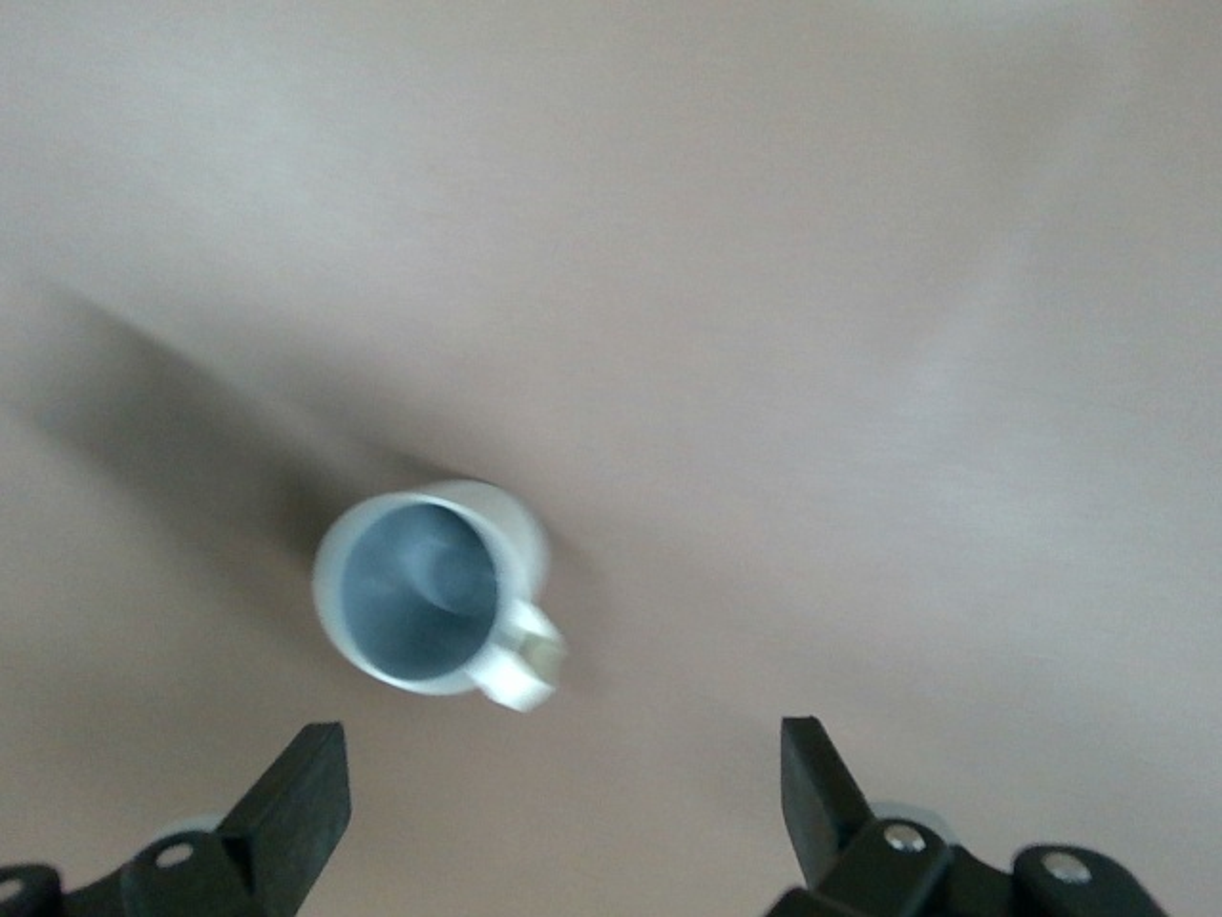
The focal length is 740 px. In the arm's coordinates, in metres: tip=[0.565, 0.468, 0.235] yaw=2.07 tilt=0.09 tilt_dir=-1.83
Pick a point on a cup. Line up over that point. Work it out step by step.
Cup: at (430, 574)
Going straight down, the gripper lands at: (618, 550)
Error right in the picture ~ -0.096 m
Error up in the picture ~ -0.009 m
Picture right, in the arm's axes = (cos(yaw), sin(yaw)) = (cos(2.07), sin(2.07)) = (-0.479, 0.878)
Picture up, in the arm's axes = (-sin(yaw), cos(yaw)) = (-0.878, -0.479)
Move = error right * picture right + error up * picture up = -0.096 * (-0.479, 0.878) + (-0.009) * (-0.878, -0.479) = (0.054, -0.080) m
New position = tip + move = (0.565, 0.468) + (0.054, -0.080) = (0.619, 0.388) m
Length of the move = sqrt(0.054**2 + (-0.080)**2) = 0.097 m
Lined up before moving (within 0.02 m)? 0.097 >= 0.02, so no
